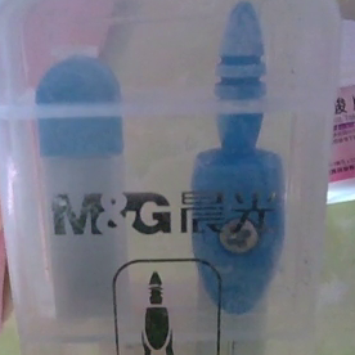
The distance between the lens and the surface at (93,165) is 6.3 cm.
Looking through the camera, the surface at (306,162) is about 6.4 cm away.
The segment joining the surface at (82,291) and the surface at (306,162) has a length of 3.3 cm.
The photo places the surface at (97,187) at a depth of 6.4 cm.
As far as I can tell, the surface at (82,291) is 6.6 cm from the camera.
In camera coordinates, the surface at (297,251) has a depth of 6.5 cm.
